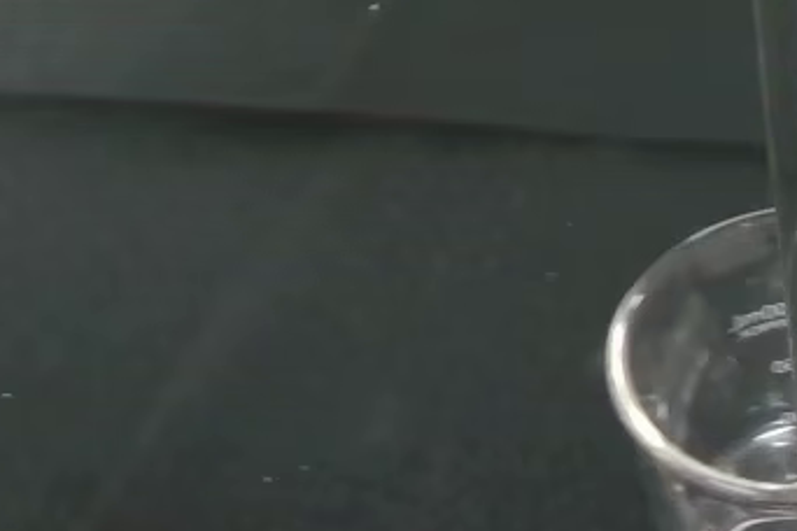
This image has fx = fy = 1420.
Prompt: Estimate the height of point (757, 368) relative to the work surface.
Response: 6.0cm.

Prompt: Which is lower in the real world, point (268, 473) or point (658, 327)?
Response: Point (268, 473).

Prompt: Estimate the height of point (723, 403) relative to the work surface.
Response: 5.8cm.

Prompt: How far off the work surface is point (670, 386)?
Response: 7.7cm.

